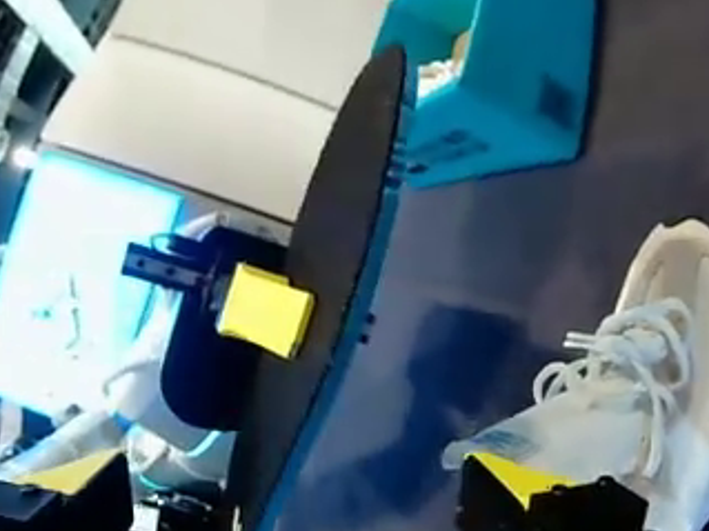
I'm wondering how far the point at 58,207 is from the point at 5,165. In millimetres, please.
5270 mm.
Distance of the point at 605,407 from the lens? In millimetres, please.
177 mm.
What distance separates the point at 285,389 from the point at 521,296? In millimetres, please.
338 mm.
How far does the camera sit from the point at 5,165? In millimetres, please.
5119 mm.
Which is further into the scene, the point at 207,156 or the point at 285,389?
The point at 207,156.
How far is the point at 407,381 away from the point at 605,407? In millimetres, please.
398 mm.
